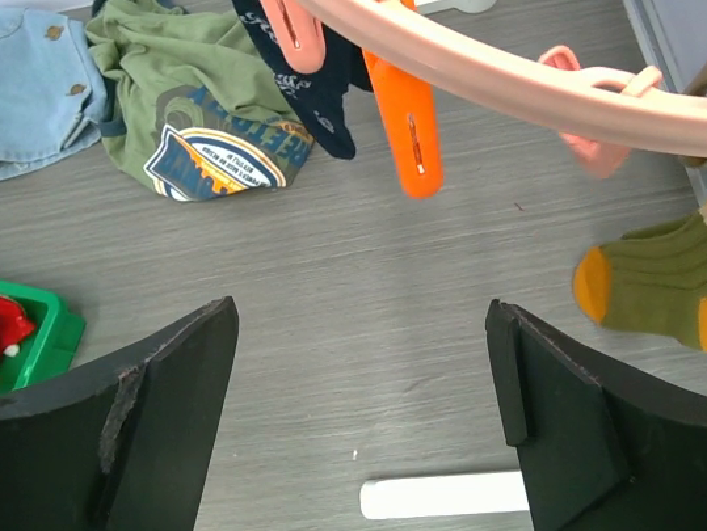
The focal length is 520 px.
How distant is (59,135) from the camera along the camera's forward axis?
2.014ft

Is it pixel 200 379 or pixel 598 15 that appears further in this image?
pixel 598 15

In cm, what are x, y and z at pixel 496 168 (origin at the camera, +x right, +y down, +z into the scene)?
(14.7, -10.0, 52.1)

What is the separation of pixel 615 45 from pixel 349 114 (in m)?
0.30

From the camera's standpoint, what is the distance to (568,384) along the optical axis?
0.09 metres

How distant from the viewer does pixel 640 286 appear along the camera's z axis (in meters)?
0.39

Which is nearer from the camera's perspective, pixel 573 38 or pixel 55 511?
pixel 55 511

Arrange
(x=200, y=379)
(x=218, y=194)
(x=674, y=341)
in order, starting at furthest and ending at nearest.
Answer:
(x=218, y=194) > (x=674, y=341) > (x=200, y=379)

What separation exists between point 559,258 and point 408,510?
263 millimetres

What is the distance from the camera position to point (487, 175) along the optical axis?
52.0 centimetres

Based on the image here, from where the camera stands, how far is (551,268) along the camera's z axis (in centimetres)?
48.0

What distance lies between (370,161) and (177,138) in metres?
0.20

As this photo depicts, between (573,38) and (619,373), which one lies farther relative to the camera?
(573,38)

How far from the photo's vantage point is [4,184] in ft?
2.03

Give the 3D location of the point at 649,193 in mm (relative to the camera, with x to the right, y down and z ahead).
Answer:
(289, -70, 486)

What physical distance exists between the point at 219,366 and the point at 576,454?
8.7cm

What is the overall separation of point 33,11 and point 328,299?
1.733ft

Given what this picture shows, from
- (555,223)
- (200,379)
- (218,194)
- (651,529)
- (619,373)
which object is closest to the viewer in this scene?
(651,529)

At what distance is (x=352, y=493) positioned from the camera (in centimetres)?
44.9

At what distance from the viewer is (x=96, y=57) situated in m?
0.59

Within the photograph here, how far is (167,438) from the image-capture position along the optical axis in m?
0.10

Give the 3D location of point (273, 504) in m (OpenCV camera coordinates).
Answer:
(-0.070, 0.210, 0.458)

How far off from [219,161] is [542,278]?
1.113 feet
